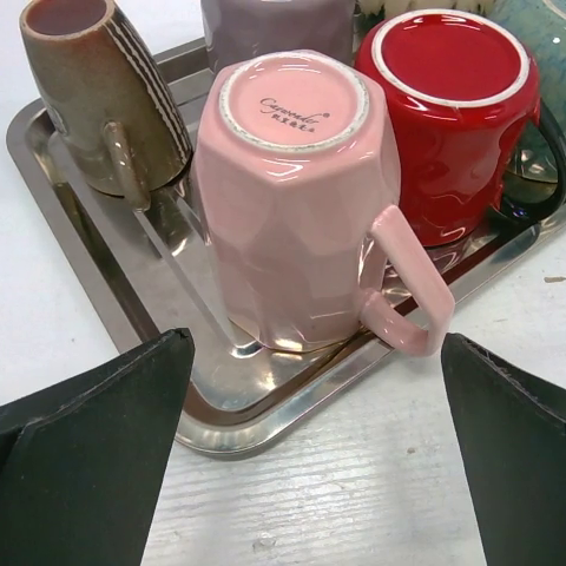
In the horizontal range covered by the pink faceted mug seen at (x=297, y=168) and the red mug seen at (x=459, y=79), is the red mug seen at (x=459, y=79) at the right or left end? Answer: right
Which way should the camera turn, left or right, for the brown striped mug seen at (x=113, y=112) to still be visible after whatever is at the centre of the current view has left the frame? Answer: left
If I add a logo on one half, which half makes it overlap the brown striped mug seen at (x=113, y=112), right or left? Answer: left
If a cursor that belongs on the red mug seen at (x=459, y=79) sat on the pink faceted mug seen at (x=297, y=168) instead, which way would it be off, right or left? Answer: left
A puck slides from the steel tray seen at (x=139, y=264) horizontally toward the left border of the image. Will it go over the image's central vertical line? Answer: no
